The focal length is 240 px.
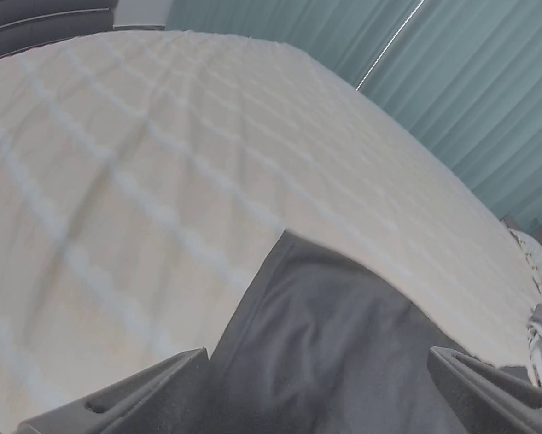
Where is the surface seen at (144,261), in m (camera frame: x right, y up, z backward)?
(-0.099, -0.033, -0.177)

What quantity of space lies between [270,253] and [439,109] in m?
1.476

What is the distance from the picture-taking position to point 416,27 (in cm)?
96.0

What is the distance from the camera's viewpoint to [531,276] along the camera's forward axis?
0.658 m

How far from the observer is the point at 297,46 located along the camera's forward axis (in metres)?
1.363

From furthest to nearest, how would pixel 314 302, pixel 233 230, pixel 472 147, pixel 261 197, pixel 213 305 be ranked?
pixel 472 147, pixel 261 197, pixel 233 230, pixel 314 302, pixel 213 305

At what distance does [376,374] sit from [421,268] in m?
0.214

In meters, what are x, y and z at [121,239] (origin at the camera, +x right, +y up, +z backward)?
(-0.120, -0.016, -0.180)

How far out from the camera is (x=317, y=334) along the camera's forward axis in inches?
7.15

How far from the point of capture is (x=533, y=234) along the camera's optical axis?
3.442 feet

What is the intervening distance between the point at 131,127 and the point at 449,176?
111.3 centimetres

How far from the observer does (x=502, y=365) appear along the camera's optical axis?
0.818 feet

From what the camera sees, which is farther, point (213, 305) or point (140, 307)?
point (213, 305)

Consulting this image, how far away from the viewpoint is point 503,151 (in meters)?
1.005

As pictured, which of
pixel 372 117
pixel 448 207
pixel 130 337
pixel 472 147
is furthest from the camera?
pixel 472 147

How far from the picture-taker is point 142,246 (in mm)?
183

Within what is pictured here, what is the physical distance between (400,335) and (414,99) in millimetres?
1443

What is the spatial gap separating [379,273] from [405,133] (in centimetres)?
90.3

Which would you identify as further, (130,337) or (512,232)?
(512,232)

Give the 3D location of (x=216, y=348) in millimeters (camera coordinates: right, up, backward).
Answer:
(-41, -91, -155)

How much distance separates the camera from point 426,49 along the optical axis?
39.09 inches

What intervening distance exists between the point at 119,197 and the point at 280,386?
20.3 cm

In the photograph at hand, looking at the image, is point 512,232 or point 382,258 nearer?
point 382,258
